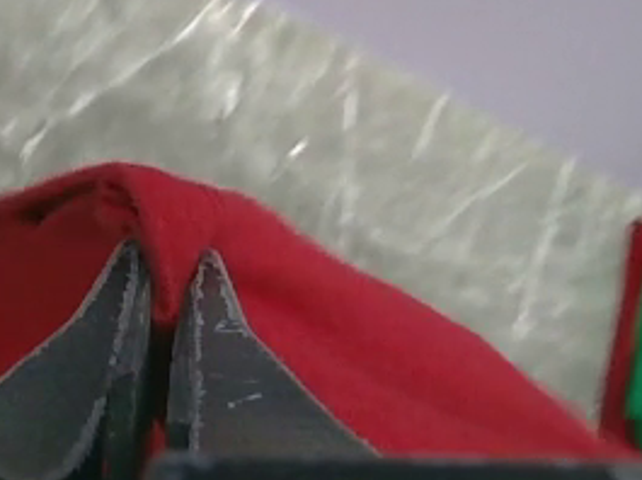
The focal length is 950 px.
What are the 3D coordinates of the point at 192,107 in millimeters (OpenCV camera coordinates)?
(-82, -84, 595)

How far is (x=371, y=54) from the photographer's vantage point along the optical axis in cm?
69.6

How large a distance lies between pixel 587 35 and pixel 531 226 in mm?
191

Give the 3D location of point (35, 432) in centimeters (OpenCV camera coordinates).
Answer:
(-2.3, 1.6, 7.6)

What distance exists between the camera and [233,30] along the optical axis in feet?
2.033

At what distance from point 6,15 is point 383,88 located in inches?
11.37

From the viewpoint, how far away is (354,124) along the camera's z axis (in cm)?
67.8

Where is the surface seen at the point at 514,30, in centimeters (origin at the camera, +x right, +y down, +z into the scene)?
(12.9, -14.2, 64.6)

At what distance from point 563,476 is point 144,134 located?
55.4 centimetres

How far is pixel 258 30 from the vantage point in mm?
633

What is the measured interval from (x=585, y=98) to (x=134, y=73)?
350mm

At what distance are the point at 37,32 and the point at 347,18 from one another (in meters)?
0.224

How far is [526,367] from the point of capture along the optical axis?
0.763 m

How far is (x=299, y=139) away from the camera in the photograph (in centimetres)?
64.6

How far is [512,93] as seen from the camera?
0.736 m

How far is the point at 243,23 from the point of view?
62.6cm

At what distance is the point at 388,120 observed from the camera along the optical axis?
69.9cm
